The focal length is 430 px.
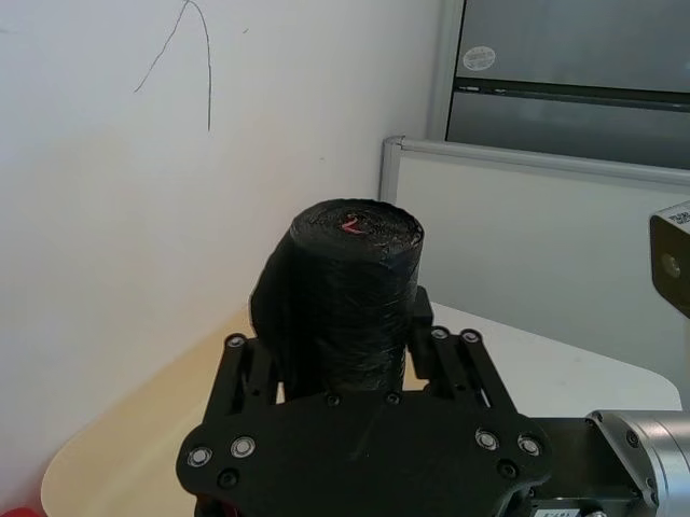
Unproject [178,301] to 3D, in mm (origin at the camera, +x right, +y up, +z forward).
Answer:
(-172, -39, 436)

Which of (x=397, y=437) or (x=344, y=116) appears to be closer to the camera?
(x=397, y=437)

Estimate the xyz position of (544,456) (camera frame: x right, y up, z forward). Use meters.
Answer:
(0.047, -0.046, 0.099)

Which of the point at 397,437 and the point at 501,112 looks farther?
the point at 501,112

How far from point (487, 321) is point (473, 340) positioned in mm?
547

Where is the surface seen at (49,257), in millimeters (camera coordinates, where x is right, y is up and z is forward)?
(-218, 4, 310)

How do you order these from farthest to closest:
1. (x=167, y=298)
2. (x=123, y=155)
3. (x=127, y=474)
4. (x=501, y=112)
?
(x=501, y=112) > (x=167, y=298) > (x=127, y=474) > (x=123, y=155)

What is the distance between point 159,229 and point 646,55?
906 mm

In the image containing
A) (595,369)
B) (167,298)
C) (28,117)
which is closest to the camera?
(28,117)

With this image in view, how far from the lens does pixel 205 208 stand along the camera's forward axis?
438 mm

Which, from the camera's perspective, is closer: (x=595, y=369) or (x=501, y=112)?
(x=595, y=369)

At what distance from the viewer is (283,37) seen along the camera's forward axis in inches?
18.72

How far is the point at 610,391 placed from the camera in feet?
1.757

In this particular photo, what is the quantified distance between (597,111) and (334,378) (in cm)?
94.0

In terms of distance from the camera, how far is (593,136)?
871 millimetres

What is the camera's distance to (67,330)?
13.23 inches

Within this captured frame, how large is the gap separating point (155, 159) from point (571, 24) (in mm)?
832

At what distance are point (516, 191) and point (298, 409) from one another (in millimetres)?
707

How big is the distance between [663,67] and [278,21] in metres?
0.743

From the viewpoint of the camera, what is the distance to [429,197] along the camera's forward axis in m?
0.796

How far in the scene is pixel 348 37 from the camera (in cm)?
59.7

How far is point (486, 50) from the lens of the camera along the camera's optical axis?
0.887 m

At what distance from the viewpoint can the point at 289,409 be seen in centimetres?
11.0
